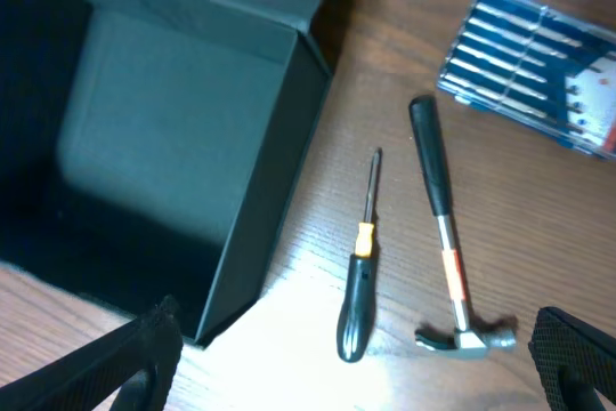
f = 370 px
Q1. Which way — left or right — should the gripper slide to line up with the box at [159, 93]?
A1. Left.

Q2. Reply with right or left: which side of the black screwdriver at [357, 315] is the hammer at [465, 346] on in the image?
A2. Right.

Q3. Picture-wise, is the box at [159, 93] up or down from the black screwdriver at [357, 315]?
A3. Up.

Q4. To put the box at [159, 93] at the hammer at [465, 346], which way in the frame must it move? Answer with up or down.
A4. Down.

